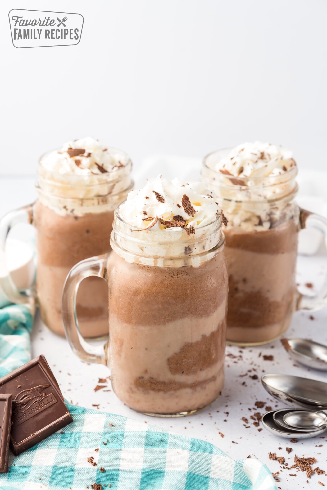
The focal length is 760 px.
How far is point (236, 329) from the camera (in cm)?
61.6
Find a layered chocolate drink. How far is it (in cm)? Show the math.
Location: (161, 299)
Edge pixels: (158, 414), (165, 179)
Apparent span = sqrt((165 - 158)^2 + (414 - 179)^2) = 235 px
Physical span: about 15.8 cm
Distance = focal length * physical span / apparent span = 760 * 15.8 / 235 = 51.1 cm
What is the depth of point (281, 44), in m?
0.81
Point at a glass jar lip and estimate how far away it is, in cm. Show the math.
Location: (151, 229)
Edge pixels: (115, 218), (221, 226)
Apparent span = sqrt((221 - 115)^2 + (226 - 218)^2) = 106 px
Physical span: about 7.1 cm
Distance = focal length * physical span / apparent span = 760 * 7.1 / 106 = 50.9 cm
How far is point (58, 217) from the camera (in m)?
0.59
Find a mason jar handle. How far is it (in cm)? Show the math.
Location: (71, 309)
Edge pixels: (82, 260), (82, 358)
Apparent span = 358 - 260 = 98 px
Physical span: about 7.2 cm
Distance = focal length * physical span / apparent span = 760 * 7.2 / 98 = 55.8 cm
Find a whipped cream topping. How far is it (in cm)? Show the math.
Location: (169, 224)
Edge pixels: (113, 230), (225, 219)
Apparent span = sqrt((225 - 113)^2 + (230 - 219)^2) = 113 px
Physical span: about 7.3 cm
Distance = focal length * physical span / apparent span = 760 * 7.3 / 113 = 49.1 cm
